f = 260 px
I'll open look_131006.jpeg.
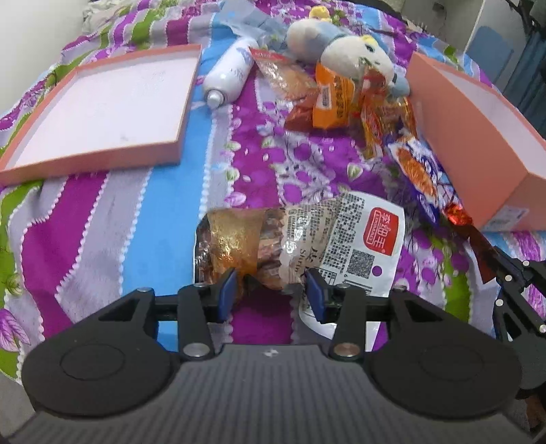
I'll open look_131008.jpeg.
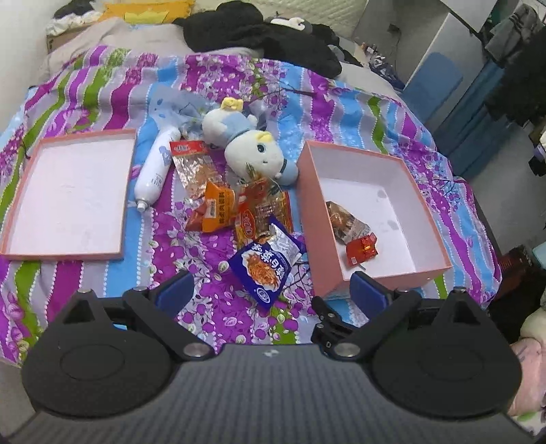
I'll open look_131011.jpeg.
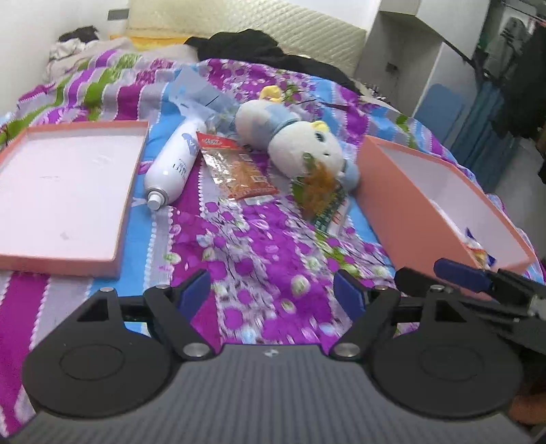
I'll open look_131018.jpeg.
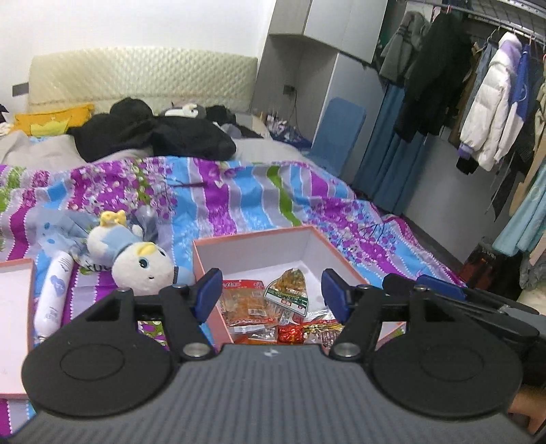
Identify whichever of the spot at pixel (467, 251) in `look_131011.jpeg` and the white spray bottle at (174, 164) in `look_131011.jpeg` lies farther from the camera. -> The white spray bottle at (174, 164) in `look_131011.jpeg`
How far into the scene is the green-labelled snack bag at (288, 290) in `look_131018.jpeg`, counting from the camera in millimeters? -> 558 mm
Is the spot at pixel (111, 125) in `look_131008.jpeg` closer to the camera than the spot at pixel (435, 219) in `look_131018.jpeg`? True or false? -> True
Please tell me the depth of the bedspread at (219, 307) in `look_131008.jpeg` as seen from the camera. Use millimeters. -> 424 mm
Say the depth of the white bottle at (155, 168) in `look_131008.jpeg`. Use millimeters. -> 498 mm
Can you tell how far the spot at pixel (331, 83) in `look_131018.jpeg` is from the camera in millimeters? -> 1757 mm
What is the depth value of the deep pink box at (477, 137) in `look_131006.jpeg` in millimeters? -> 246 mm
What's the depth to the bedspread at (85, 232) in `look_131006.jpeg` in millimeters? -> 200 mm
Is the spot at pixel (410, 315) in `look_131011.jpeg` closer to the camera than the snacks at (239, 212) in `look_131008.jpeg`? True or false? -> True
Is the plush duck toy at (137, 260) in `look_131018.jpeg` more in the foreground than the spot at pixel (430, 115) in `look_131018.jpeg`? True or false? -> True
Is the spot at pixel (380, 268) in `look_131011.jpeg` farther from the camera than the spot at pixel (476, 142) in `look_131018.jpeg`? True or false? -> False
